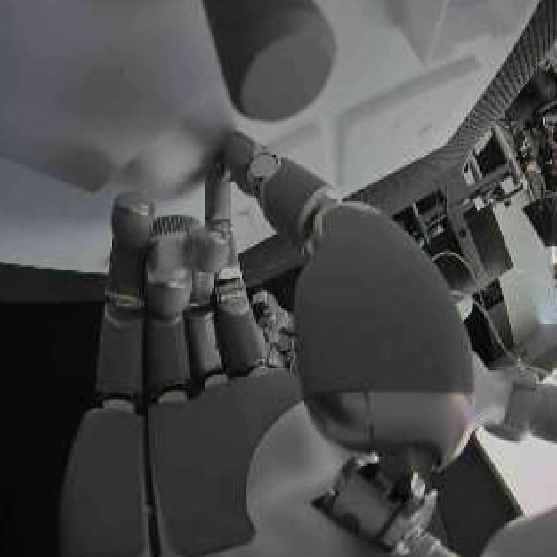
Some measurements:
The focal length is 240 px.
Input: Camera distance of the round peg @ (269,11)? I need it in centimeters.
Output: Around 2.0cm.
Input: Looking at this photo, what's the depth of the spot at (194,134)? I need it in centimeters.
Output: 9.5cm from the camera.
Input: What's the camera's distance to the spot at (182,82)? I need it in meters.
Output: The camera is 0.063m from the spot at (182,82).
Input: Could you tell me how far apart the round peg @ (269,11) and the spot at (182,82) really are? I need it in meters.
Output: Around 0.059m, point to point.
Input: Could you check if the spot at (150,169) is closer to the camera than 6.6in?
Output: Yes.
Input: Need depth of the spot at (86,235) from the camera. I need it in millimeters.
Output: Maybe 125mm.
